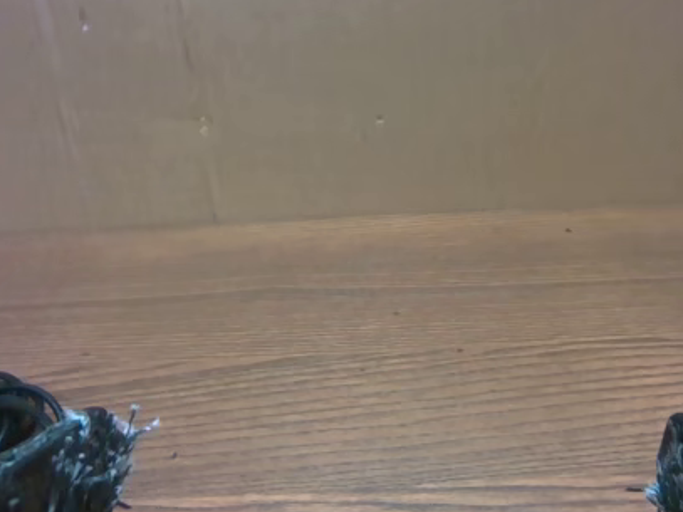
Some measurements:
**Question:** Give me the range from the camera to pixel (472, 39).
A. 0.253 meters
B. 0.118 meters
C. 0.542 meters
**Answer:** C

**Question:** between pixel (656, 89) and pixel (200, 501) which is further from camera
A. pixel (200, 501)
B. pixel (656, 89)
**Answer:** B

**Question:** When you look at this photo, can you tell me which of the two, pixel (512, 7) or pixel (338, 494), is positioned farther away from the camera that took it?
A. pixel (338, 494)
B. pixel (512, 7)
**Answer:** B

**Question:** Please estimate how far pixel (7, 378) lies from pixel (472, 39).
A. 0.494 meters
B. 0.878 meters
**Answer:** A

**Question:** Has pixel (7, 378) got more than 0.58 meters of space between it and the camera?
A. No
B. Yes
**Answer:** A

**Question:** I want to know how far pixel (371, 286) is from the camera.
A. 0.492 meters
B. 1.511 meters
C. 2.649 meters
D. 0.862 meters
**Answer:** A

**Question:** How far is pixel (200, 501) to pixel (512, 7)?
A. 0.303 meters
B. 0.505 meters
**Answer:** B

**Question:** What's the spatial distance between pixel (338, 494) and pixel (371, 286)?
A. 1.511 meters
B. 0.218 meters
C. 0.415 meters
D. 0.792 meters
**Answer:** B

